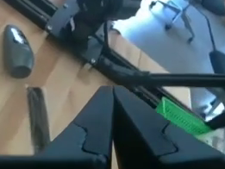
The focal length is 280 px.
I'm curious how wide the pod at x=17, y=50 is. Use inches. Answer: About 1.9 in
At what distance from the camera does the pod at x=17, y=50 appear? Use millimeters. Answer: About 437 mm
